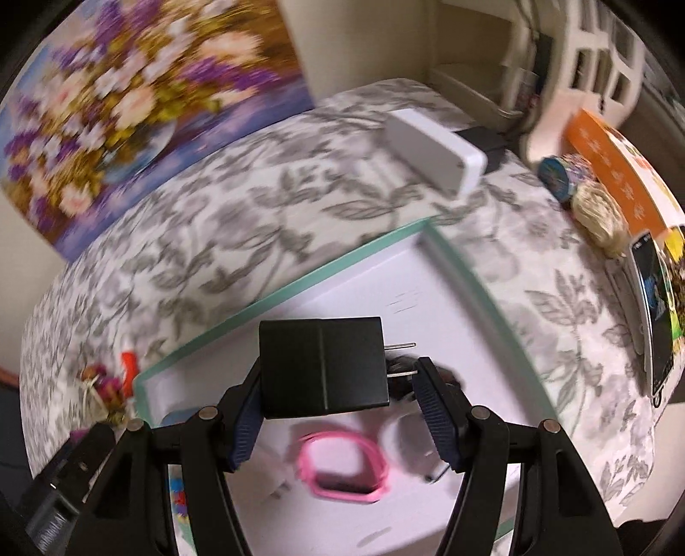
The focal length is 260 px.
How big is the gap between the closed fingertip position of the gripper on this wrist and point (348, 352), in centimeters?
3.2

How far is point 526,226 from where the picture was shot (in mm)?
201

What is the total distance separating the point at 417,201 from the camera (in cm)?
22.9

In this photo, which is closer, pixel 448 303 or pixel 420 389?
pixel 420 389

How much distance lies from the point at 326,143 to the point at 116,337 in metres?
0.352

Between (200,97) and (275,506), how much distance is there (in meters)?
0.468

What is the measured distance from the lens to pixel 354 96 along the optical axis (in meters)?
0.326

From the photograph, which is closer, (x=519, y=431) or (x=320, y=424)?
(x=519, y=431)

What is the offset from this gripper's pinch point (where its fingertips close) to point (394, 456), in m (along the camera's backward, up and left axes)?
(-0.008, -0.063, -0.031)

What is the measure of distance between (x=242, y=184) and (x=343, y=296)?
0.627ft

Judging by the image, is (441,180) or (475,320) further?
(441,180)

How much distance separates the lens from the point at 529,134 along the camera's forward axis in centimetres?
20.5

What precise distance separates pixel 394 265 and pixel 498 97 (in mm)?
354

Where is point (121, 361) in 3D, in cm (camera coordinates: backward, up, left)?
(-19.8, -7.1, 23.1)

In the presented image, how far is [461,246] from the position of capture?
20.4cm

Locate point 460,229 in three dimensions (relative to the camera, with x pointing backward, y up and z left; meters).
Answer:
(-0.211, 0.057, -0.105)

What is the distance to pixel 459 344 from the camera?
17.4 centimetres

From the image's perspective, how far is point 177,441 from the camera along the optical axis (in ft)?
0.199

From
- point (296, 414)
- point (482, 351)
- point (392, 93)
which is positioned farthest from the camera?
point (392, 93)

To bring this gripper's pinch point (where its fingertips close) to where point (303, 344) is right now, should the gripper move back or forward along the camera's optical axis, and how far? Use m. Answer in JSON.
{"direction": "back", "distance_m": 0.029}

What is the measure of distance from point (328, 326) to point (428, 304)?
0.364ft

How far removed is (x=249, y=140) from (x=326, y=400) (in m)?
0.367

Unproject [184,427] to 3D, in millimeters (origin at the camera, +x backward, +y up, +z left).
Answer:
(-62, -41, 48)

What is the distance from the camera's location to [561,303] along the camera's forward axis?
16.9 cm

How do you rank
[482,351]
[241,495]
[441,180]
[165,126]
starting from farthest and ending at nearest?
1. [165,126]
2. [441,180]
3. [482,351]
4. [241,495]

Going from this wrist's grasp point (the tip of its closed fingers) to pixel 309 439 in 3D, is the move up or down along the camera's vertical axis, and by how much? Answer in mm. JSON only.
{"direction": "down", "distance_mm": 60}

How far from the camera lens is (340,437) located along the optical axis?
0.162m
